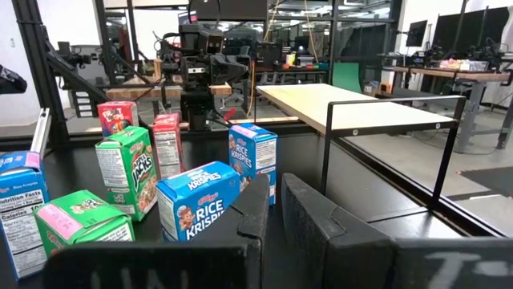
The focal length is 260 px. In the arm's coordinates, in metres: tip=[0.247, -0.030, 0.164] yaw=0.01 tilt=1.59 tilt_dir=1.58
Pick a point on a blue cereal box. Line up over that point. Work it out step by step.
Blue cereal box: at (198, 193)
Going straight down, the gripper lands: below the picture
Gap right in the picture: about -0.060 m
Gap up in the picture: about 0.109 m
Picture right, in the arm's axes = (cos(yaw), sin(yaw)) = (cos(0.01), sin(0.01)) = (1.000, 0.010)
Picture up, in the arm's axes = (-sin(yaw), cos(yaw)) = (-0.010, 1.000)
Move = gap right * picture right + gap up * picture up = -0.060 * (1.000, 0.010) + 0.109 * (-0.010, 1.000) = (-0.061, 0.108) m
Target = tip + move = (0.247, -0.030) + (-0.061, 0.108) = (0.186, 0.078) m
Distance to move = sqrt((-0.061)^2 + 0.108^2) = 0.124 m
Lined up before the move (within 0.02 m)? 0.124 >= 0.02, so no
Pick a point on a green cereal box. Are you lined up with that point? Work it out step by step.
Green cereal box: at (123, 151)
Going straight down, the gripper lands: below the picture
Gap right in the picture: about -0.176 m
Gap up in the picture: about 0.211 m
Picture right, in the arm's axes = (cos(yaw), sin(yaw)) = (cos(0.01), sin(0.01)) = (1.000, 0.010)
Picture up, in the arm's axes = (-sin(yaw), cos(yaw)) = (-0.010, 1.000)
Move = gap right * picture right + gap up * picture up = -0.176 * (1.000, 0.010) + 0.211 * (-0.010, 1.000) = (-0.178, 0.209) m
Target = tip + move = (0.247, -0.030) + (-0.178, 0.209) = (0.069, 0.179) m
Distance to move = sqrt((-0.178)^2 + 0.209^2) = 0.275 m
Lined up (within 0.02 m)? 0.275 >= 0.02, so no
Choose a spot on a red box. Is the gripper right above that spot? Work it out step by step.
Red box: at (166, 135)
Going straight down, the gripper lands: below the picture
Gap right in the picture: about -0.160 m
Gap up in the picture: about 0.326 m
Picture right, in the arm's axes = (cos(yaw), sin(yaw)) = (cos(0.01), sin(0.01)) = (1.000, 0.010)
Picture up, in the arm's axes = (-sin(yaw), cos(yaw)) = (-0.010, 1.000)
Move = gap right * picture right + gap up * picture up = -0.160 * (1.000, 0.010) + 0.326 * (-0.010, 1.000) = (-0.163, 0.324) m
Target = tip + move = (0.247, -0.030) + (-0.163, 0.324) = (0.084, 0.294) m
Distance to move = sqrt((-0.163)^2 + 0.324^2) = 0.363 m
Lined up (within 0.02 m)? 0.363 >= 0.02, so no
